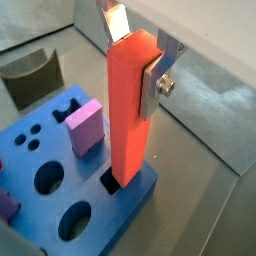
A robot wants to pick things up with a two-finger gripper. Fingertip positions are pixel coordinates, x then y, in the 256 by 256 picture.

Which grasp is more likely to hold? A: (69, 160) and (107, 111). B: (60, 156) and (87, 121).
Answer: A

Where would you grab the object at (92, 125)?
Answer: [[65, 148], [104, 115]]

